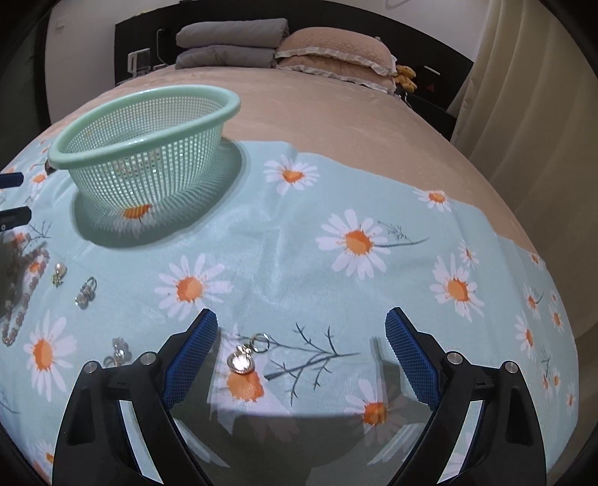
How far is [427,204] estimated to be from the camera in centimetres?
23.4

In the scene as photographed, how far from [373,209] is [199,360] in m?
0.189

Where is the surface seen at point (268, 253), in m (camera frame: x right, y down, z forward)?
(-0.021, 0.003, 0.164)

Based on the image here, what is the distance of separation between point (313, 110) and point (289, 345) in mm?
440

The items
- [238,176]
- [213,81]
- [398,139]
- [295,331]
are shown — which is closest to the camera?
[295,331]

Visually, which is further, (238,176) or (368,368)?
(238,176)

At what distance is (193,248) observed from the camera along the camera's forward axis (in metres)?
0.159

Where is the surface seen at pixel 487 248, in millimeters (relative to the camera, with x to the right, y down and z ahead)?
(222, -1, 202)

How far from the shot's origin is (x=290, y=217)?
0.188m

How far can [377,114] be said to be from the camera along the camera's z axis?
1.658 ft

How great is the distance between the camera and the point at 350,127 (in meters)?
0.373

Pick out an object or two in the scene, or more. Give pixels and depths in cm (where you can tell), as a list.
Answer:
- ring [86, 291]
- bed [336, 112]: 43.1 cm
- silver pendant [243, 359]: 11.4 cm
- bead bracelet [22, 295]
- pearl earring [59, 271]

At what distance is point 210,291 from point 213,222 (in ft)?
0.205

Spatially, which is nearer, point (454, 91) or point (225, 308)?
point (225, 308)

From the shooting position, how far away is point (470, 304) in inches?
6.10

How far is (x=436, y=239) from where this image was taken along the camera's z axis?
0.646 feet

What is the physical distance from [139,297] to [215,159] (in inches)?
6.62

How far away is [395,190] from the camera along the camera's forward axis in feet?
0.793
